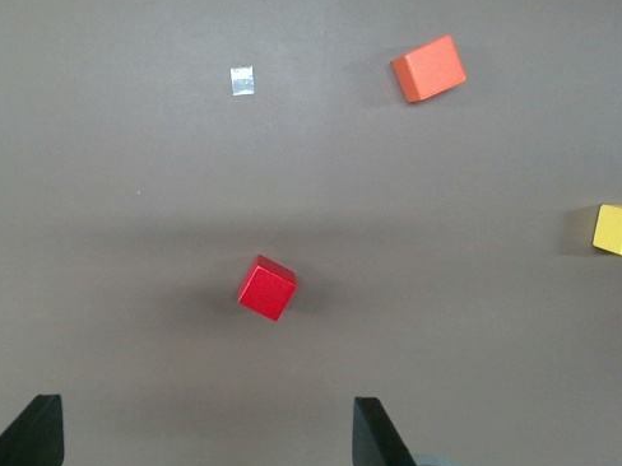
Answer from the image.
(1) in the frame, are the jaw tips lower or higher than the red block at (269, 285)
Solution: lower
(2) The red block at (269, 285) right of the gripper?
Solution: yes
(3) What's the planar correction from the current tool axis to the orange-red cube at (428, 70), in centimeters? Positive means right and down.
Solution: [19.8, -18.4]
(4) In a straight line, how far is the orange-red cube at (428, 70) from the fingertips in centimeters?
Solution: 43.8
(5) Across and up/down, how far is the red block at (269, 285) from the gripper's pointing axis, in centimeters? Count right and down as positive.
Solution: [4.1, 4.2]
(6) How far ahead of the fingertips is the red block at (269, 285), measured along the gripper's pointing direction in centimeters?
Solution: 37.9
